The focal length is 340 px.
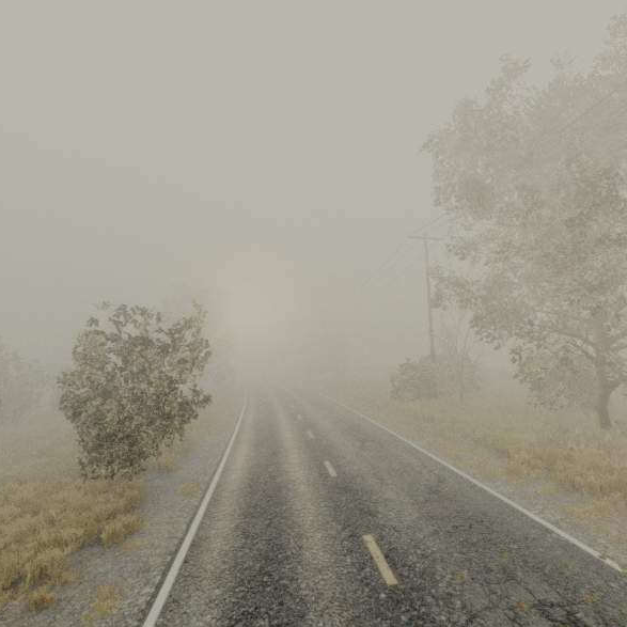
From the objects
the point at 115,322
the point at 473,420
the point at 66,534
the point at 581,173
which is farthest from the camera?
the point at 473,420

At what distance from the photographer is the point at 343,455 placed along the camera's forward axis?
1214 cm

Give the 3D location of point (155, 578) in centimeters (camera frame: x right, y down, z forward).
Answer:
(-289, 487, 632)

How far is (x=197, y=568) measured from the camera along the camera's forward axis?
20.5 ft

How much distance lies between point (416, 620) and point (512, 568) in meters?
2.04

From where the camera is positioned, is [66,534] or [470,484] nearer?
[66,534]

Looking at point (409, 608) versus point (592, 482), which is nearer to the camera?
point (409, 608)

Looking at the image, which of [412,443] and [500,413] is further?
[500,413]

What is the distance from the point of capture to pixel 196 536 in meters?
7.47

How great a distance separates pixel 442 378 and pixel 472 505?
1402 cm

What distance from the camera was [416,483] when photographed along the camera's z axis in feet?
30.2

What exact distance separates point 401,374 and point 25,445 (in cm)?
2249

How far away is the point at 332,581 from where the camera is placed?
5443 millimetres

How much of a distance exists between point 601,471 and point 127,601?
456 inches

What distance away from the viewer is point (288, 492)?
919 cm

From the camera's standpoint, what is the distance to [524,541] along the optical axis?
620 centimetres

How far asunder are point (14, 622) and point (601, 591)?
9.00 m

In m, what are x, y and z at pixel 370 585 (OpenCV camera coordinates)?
(0.88, 4.21, 5.26)

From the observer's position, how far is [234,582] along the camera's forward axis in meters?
5.71

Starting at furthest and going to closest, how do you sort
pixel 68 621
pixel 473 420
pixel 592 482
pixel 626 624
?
pixel 473 420
pixel 592 482
pixel 68 621
pixel 626 624

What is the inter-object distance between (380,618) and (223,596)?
97.4 inches

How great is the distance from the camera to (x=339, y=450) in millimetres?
12859

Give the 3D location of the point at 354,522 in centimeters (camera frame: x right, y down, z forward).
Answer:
(87, 447, 725)
